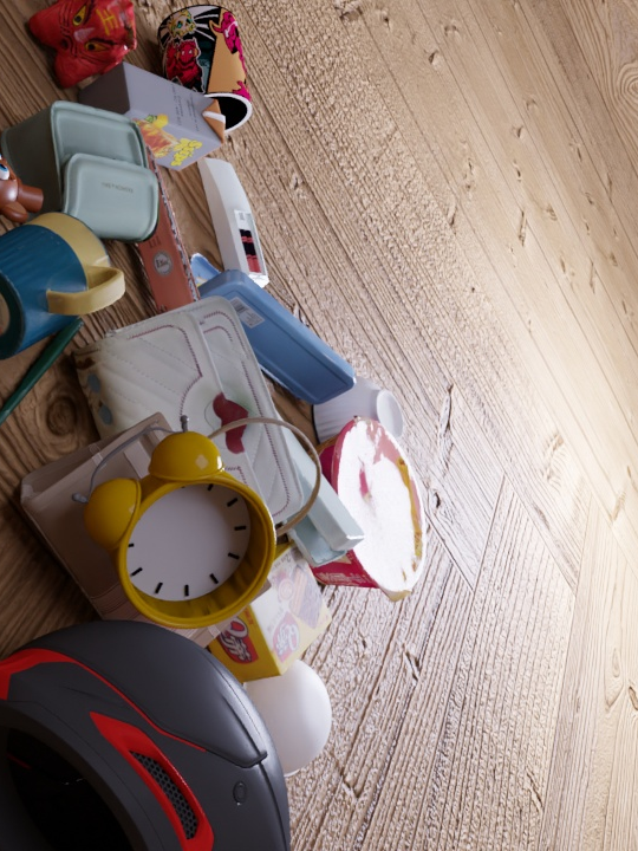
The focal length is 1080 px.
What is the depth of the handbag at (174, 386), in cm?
88.7
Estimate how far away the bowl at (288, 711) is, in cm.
96.1
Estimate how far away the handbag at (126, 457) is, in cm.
80.1
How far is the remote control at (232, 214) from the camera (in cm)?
111.2
